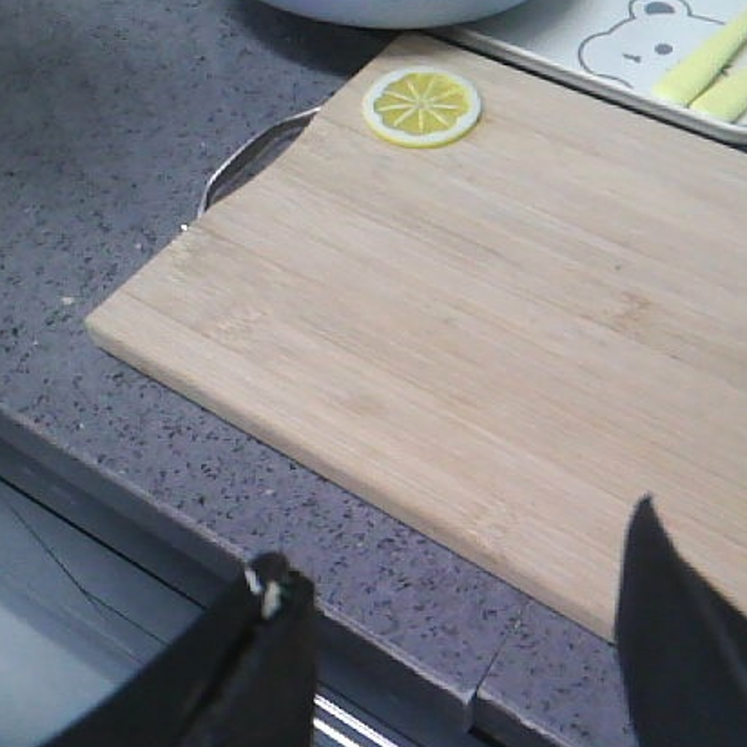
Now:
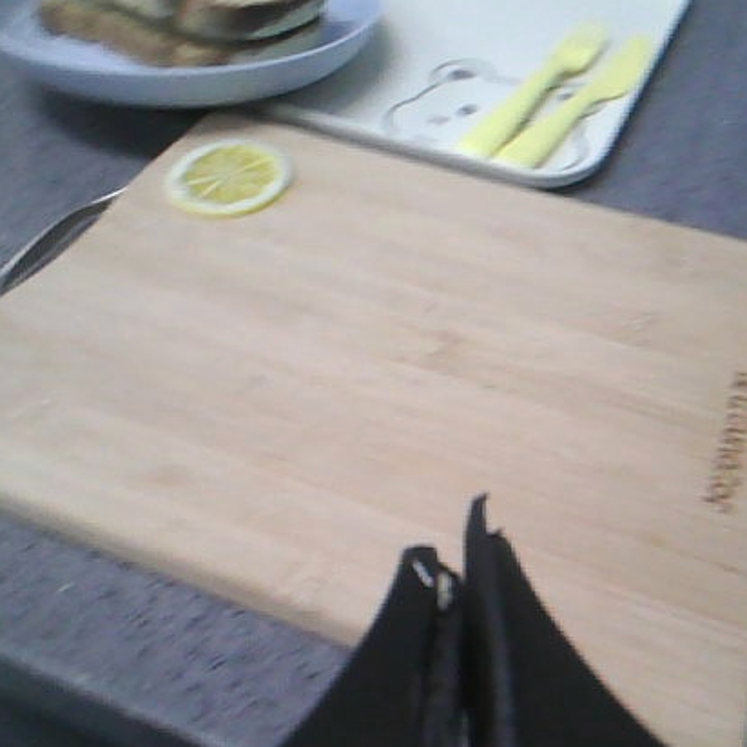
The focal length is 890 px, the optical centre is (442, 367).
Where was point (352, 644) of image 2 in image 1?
[529, 591]
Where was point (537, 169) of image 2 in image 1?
[736, 123]
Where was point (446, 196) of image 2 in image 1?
[643, 147]
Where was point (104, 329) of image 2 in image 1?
[304, 252]
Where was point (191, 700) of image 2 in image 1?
[381, 614]
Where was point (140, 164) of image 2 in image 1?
[334, 81]
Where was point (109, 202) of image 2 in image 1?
[307, 120]
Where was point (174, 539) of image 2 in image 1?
[368, 469]
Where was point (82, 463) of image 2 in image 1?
[285, 384]
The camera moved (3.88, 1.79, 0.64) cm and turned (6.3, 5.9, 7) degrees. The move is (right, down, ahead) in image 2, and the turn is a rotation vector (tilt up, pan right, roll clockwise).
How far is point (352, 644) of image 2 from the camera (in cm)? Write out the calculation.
Match in image 1: (529, 591)
Lens distortion: small
Corrected for the turn = (529, 591) rotated by (-6.3, -5.9, -7) degrees = (472, 689)
Shift in x = 472 - 352 = 120 px
Pixels from centre = 472 - 442 = 30 px
Depth = (focal length * move right - pixels from centre * move ahead) / shift = (890 * 3.88 - 30 * 0.64) / 120 = (3453.2 - 19.2) / 120 = 3434 / 120 = 28.6 cm
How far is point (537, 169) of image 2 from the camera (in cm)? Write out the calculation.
Match in image 1: (736, 123)
Lens distortion: small
Corrected for the turn = (736, 123) rotated by (-6.3, -5.9, -7) degrees = (607, 204)
Shift in x = 607 - 537 = 70 px
Pixels from centre = 607 - 442 = 165 px
Depth = (focal length * move right - pixels from centre * move ahead) / shift = (890 * 3.88 - 165 * 0.64) / 70 = (3453.2 - 105.6) / 70 = 3347.6 / 70 = 47.8 cm
